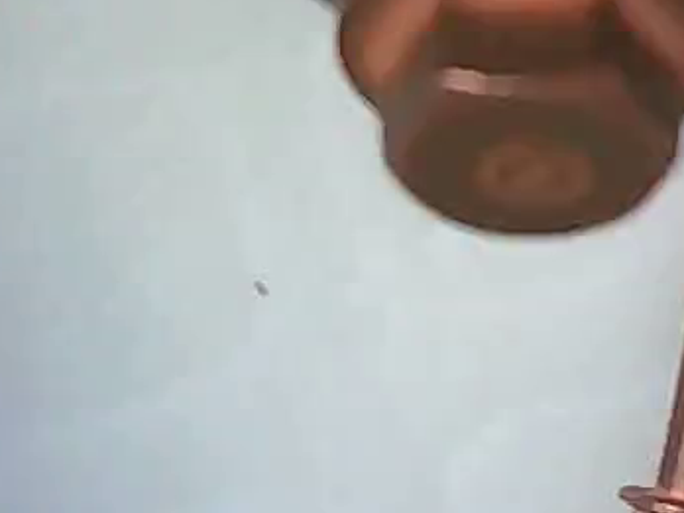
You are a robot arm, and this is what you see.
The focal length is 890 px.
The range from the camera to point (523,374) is 29.9 cm.
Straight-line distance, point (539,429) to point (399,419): 4.5 cm.
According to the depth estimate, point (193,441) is 30.6 cm from the camera.
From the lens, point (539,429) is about 29.7 cm away.
